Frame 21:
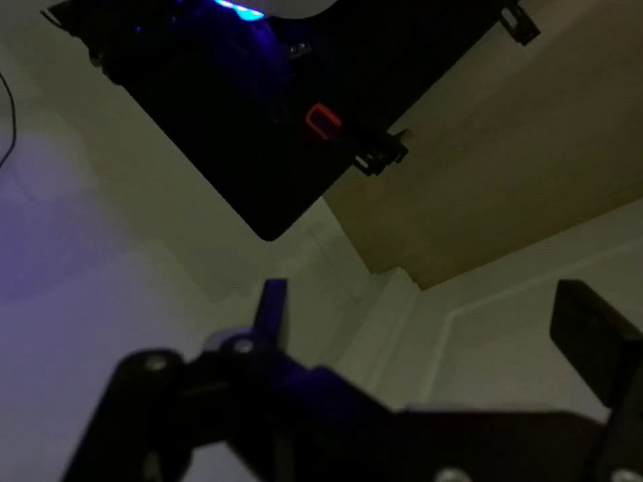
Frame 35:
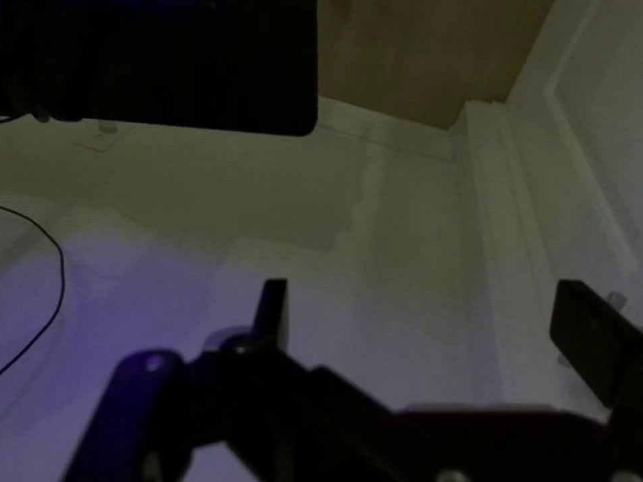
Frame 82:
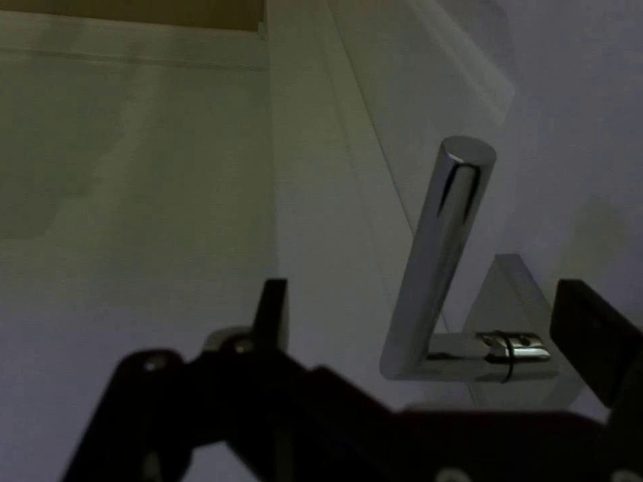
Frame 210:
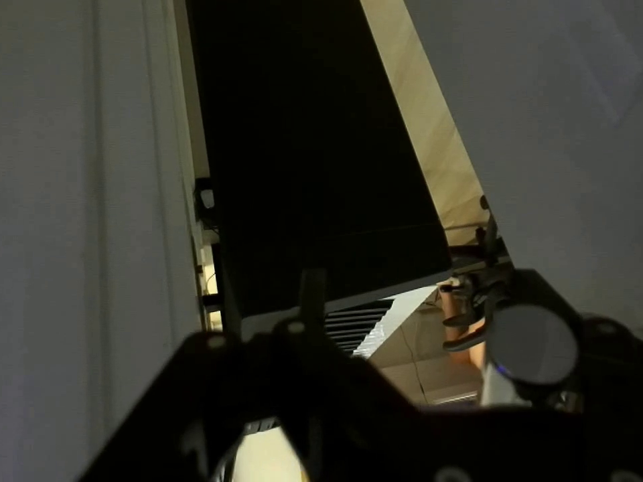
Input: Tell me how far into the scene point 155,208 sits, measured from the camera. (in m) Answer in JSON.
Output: {"answer_m": 0.27}
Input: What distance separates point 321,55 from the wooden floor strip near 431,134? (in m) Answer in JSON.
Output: {"answer_m": 0.93}
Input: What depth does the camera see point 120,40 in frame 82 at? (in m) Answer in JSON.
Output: {"answer_m": 0.96}
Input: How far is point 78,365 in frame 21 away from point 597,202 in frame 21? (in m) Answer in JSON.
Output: {"answer_m": 1.35}
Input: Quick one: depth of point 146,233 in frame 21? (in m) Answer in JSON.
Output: {"answer_m": 0.99}
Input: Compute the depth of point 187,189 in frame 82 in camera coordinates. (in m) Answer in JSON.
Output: {"answer_m": 0.62}
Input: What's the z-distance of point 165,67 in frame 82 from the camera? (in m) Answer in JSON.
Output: {"answer_m": 0.89}
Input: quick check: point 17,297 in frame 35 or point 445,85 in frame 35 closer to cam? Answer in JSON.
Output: {"answer": "point 17,297 in frame 35"}
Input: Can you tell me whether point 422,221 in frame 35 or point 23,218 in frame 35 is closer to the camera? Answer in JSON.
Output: {"answer": "point 23,218 in frame 35"}
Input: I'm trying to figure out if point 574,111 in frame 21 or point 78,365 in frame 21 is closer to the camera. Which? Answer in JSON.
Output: {"answer": "point 78,365 in frame 21"}
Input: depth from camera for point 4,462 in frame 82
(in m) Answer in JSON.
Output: {"answer_m": 0.35}
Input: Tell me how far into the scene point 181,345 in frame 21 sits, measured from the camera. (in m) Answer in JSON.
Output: {"answer_m": 0.93}
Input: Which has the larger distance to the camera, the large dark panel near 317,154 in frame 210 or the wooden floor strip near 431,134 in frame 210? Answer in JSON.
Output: {"answer": "wooden floor strip"}
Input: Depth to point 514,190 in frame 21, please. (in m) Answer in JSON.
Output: {"answer_m": 1.45}
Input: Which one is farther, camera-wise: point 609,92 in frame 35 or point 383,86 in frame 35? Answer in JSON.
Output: {"answer": "point 383,86 in frame 35"}
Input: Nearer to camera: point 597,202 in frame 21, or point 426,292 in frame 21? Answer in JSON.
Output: {"answer": "point 597,202 in frame 21"}
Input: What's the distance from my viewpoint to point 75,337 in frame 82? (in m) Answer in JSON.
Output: {"answer_m": 0.43}
